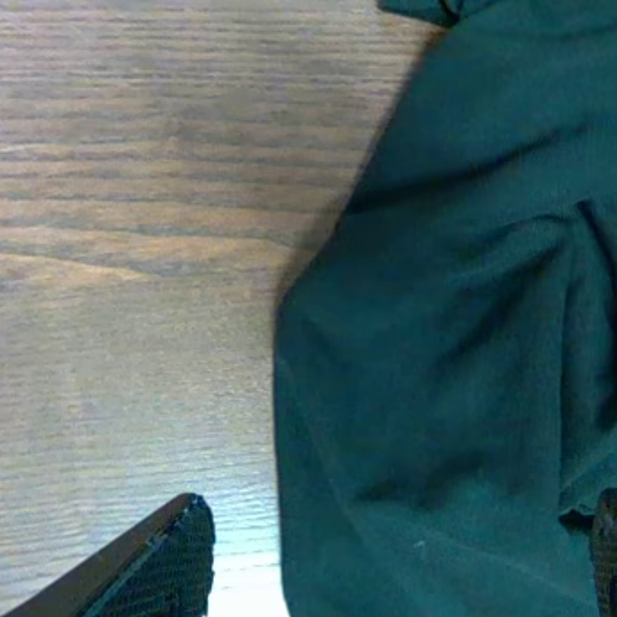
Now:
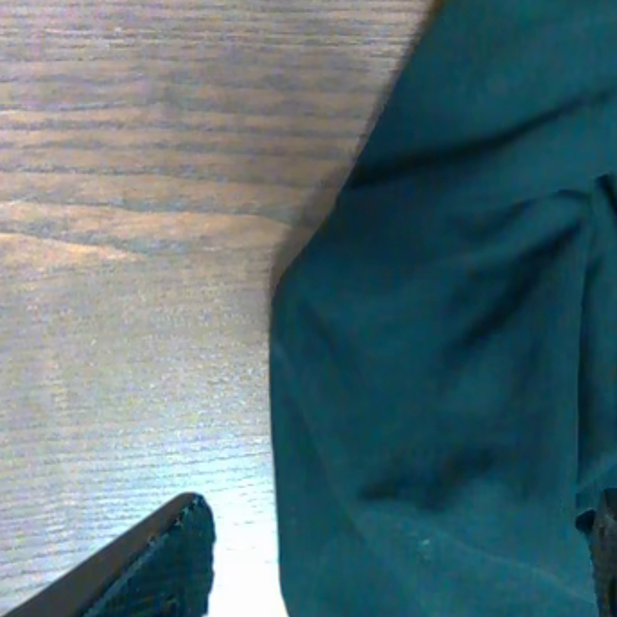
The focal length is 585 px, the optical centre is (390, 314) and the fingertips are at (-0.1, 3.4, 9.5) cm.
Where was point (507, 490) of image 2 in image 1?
[496, 490]
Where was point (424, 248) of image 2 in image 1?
[416, 268]
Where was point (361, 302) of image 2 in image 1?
[359, 317]
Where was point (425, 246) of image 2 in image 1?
[418, 266]
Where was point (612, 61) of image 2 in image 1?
[588, 98]
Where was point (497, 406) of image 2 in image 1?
[485, 412]
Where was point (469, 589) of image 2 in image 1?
[462, 588]
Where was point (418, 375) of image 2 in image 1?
[412, 385]
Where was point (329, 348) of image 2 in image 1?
[329, 361]
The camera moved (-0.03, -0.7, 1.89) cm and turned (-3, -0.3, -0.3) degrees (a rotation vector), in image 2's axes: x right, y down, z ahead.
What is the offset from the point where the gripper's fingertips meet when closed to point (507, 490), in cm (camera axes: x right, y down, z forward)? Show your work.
Same point in image 1: (496, 490)
Lens distortion: small
Corrected for the turn = (496, 490) rotated by (3, 0.3, 0.3) degrees = (497, 458)
Shift in y = 458 − 490 = -32 px
Pixels from centre = 458 − 314 = 144 px
Depth = (focal length × move down − pixels from centre × move ahead) ÷ shift = (585 × (-0.7) − 144 × 1.89) ÷ (-32) = (-409.5 − 272.16) ÷ (-32) = -681.66 ÷ (-32) = 21.3 cm
Right of the camera = (x − centre x) × depth ÷ focal length = (507 − 390) × 21.3 ÷ 585 = 4.3 cm
Down from the camera = (y − centre y) × depth ÷ focal length = (490 − 314) × 21.3 ÷ 585 = 6.4 cm
Offset = (right, down, depth) − fingertips = (4.3, 6.4, 21.3) − (-0.1, 3.4, 9.5) = (4.4, 3.0, 11.8) cm
Is that point where the fingertips would close? no
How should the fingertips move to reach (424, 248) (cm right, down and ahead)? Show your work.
Same point in image 1: (416, 268)
Lens distortion: small
Corrected for the turn = (416, 268) rotated by (3, 0.3, 0.3) degrees = (420, 237)
Shift in y = 237 − 248 = -11 px
Pixels from centre = 237 − 314 = -77 px
Depth = (focal length × move down − pixels from centre × move ahead) ÷ shift = (585 × (-0.7) − (-77) × 1.89) ÷ (-11) = (-409.5 − (-145.53)) ÷ (-11) = -263.97 ÷ (-11) = 24.0 cm
Right of the camera = (x − centre x) × depth ÷ focal length = (424 − 390) × 24.0 ÷ 585 = 1.4 cm
Down from the camera = (y − centre y) × depth ÷ focal length = (248 − 314) × 24.0 ÷ 585 = -2.7 cm
Offset = (right, down, depth) − fingertips = (1.4, -2.7, 24.0) − (-0.1, 3.4, 9.5) = (1.5, -6.1, 14.5) cm
Is that point where the fingertips would close? no
